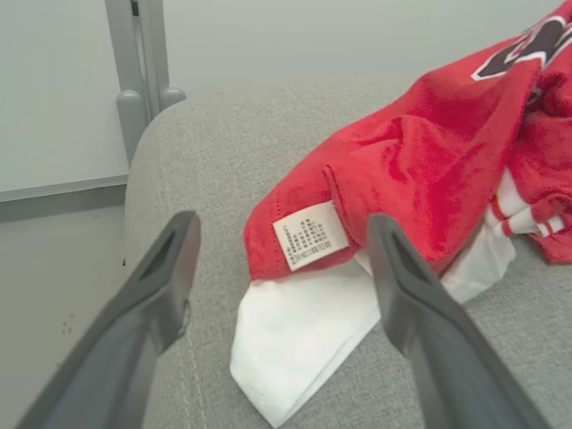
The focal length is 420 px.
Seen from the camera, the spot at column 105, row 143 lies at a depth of sixty-nine centimetres.
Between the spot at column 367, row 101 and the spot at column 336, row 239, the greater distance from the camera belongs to the spot at column 367, row 101.
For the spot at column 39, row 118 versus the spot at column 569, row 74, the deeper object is the spot at column 39, row 118.
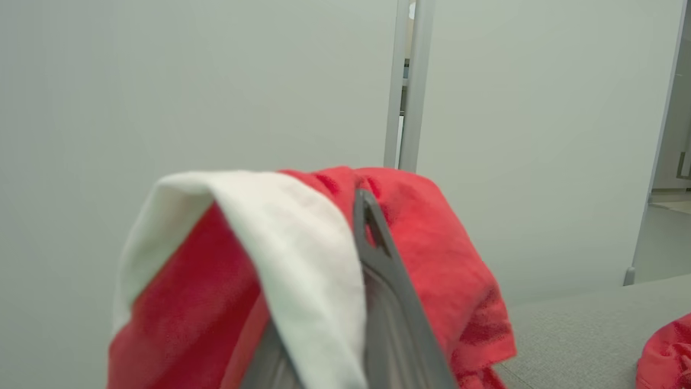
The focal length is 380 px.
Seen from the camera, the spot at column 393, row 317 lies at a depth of seven centimetres.
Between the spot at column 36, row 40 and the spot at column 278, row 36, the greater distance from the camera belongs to the spot at column 278, row 36.
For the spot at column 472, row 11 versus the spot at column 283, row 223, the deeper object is the spot at column 472, row 11.
